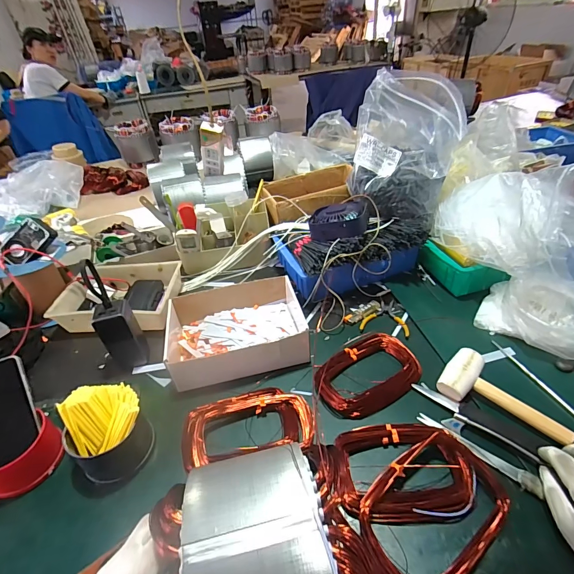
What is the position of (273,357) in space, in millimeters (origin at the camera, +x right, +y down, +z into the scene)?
(-22, 121, 584)

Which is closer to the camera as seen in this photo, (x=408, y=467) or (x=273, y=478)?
(x=273, y=478)

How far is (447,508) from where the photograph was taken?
1.360 ft

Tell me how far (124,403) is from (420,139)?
77.9 cm

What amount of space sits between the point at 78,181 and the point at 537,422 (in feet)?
5.03

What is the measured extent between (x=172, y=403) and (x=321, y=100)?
2280 mm

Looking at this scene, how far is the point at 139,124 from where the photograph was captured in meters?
1.50

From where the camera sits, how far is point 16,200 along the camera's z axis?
3.802 ft

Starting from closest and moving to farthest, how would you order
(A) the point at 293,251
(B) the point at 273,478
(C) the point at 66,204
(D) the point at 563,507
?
(B) the point at 273,478, (D) the point at 563,507, (A) the point at 293,251, (C) the point at 66,204

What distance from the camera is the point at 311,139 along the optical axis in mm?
1435

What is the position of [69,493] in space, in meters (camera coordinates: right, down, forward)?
(-0.304, 0.288, 0.476)

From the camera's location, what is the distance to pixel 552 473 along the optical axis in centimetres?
41.3

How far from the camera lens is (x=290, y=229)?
2.625ft

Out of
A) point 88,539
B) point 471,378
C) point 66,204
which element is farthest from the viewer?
point 66,204

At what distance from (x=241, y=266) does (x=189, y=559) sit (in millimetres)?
649

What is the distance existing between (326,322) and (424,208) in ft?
1.11

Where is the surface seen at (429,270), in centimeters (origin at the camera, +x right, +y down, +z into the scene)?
(33.5, -3.9, 79.9)

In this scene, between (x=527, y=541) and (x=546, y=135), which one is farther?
(x=546, y=135)

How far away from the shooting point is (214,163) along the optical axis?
97.5cm

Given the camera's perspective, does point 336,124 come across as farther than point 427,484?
Yes

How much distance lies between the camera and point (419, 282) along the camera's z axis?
2.549ft

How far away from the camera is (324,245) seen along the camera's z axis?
2.348 ft

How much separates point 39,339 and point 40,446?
0.31 metres
